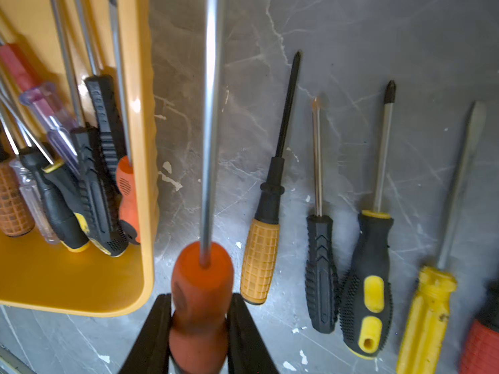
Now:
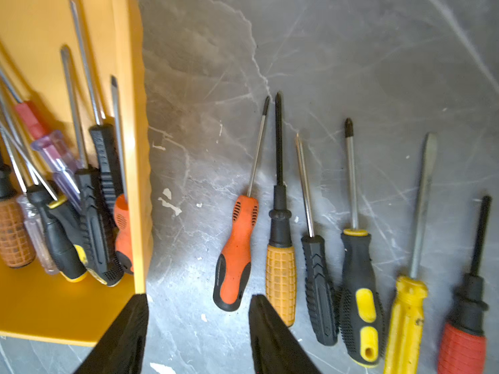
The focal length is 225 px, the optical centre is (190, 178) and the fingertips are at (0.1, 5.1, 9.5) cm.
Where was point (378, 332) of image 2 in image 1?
[382, 323]
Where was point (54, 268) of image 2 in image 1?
[54, 238]
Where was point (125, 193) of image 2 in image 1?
[129, 154]
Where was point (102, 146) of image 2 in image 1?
[100, 100]
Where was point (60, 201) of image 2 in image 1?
[57, 165]
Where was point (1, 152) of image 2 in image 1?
out of view
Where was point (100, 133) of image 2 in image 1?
[97, 84]
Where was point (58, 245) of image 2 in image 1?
[57, 213]
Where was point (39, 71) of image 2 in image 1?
[26, 11]
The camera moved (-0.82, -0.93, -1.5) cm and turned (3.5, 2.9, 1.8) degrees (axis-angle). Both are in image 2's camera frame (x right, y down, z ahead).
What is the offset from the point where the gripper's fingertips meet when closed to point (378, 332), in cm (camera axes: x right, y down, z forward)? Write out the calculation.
Same point in image 1: (382, 323)
Lens distortion: small
With the camera's turn undone = (382, 323) rotated by (-3.5, -2.9, -1.8) degrees = (375, 331)
Disparity in x = 375 - 378 = -3 px, too small to triangulate
Estimated depth ≈ 14.5 cm
Right of the camera ≈ 12.1 cm
Down from the camera ≈ 9.3 cm
Offset = (right, down, depth) - fingertips = (12.1, 9.3, 14.5) - (0.1, 5.1, 9.5) = (12.0, 4.2, 5.0) cm
Between the fingers? no
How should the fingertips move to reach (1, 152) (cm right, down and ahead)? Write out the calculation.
Same point in image 1: out of view, so can't triangulate
Estimated depth ≈ 17.6 cm
Right of the camera ≈ -14.9 cm
Down from the camera ≈ -1.9 cm
Offset = (right, down, depth) - fingertips = (-14.9, -1.9, 17.6) - (0.1, 5.1, 9.5) = (-15.0, -7.0, 8.1) cm
Between the fingers? no
